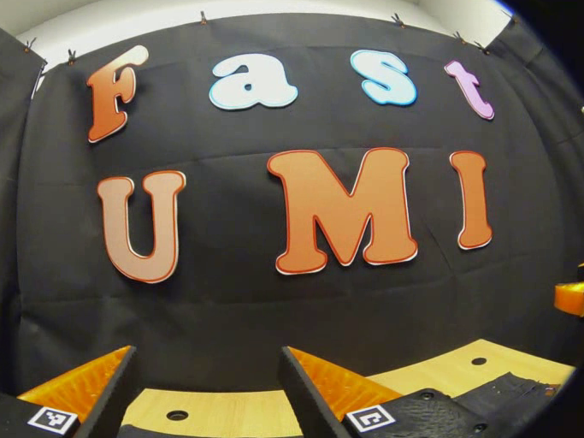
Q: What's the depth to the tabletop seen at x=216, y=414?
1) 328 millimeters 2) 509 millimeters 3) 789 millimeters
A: 2) 509 millimeters
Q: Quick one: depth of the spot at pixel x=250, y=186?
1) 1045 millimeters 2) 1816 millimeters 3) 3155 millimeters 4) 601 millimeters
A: 4) 601 millimeters
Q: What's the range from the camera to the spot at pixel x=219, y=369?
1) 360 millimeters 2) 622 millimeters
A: 2) 622 millimeters
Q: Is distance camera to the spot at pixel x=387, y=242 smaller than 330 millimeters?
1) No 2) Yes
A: 1) No
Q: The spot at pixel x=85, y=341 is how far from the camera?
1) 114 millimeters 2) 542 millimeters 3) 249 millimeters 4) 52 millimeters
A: 2) 542 millimeters
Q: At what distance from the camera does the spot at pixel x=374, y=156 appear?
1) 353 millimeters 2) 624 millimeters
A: 2) 624 millimeters
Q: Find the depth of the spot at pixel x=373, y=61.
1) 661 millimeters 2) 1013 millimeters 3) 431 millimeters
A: 1) 661 millimeters
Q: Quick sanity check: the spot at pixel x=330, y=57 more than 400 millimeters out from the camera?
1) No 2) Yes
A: 2) Yes
